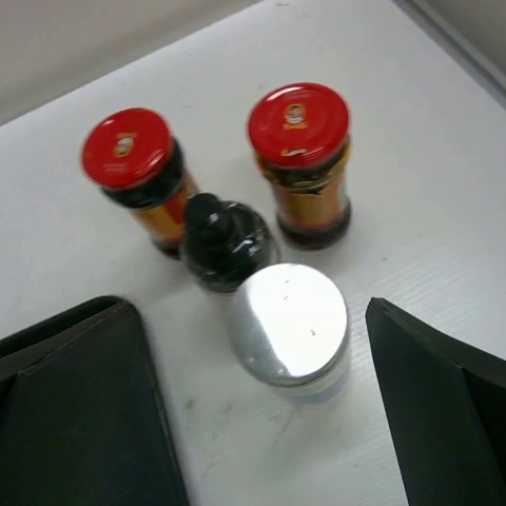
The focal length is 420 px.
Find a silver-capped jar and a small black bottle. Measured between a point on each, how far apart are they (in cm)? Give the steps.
Silver-capped jar: at (291, 326), depth ≈ 19.3 cm
Small black bottle: at (226, 242), depth ≈ 24.1 cm
Difference across the image ≈ 5.3 cm
Depth difference = 24.1 - 19.3 = 4.8 cm
Distance = √(difference across the image² + depth difference²) = √(5.3² + 4.8²) = 7.2 cm
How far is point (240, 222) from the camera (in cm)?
24.7
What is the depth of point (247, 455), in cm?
31.0
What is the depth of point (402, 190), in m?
0.38
